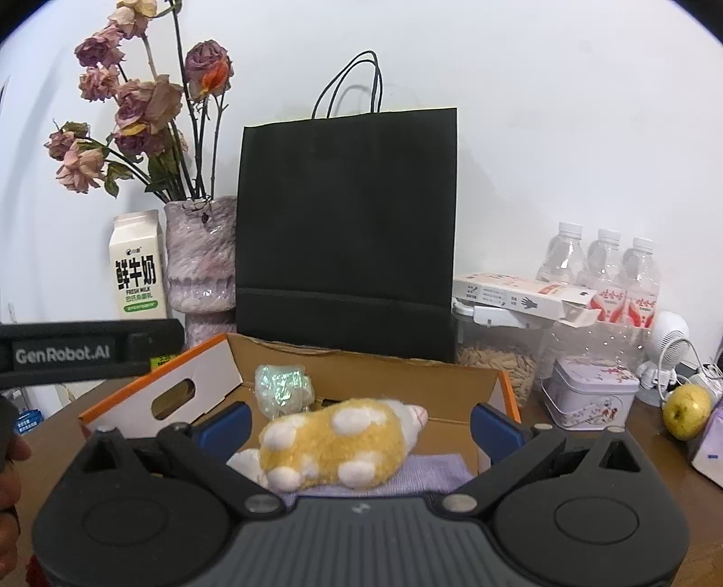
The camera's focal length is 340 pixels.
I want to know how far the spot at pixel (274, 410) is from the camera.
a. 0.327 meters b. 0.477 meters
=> a
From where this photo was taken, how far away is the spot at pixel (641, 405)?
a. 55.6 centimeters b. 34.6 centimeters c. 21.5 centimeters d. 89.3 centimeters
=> b
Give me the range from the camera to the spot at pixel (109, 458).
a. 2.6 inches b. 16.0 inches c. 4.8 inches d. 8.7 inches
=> a
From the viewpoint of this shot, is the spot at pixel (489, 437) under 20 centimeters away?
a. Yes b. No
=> a
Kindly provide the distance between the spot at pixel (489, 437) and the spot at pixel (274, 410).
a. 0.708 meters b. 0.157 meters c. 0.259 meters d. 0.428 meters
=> c
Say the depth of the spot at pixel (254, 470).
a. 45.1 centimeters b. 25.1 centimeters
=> b
